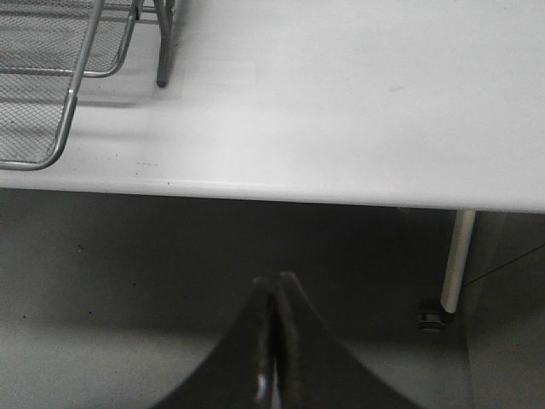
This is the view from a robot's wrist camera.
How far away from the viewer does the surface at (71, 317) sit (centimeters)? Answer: 107.0 centimeters.
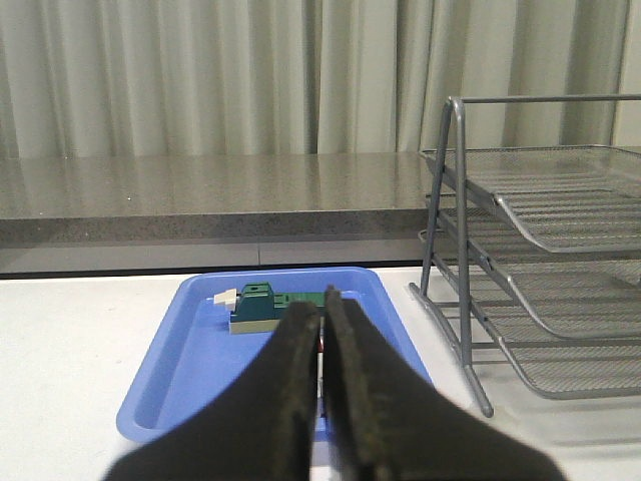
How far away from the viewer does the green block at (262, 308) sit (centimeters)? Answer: 57.2 centimeters.
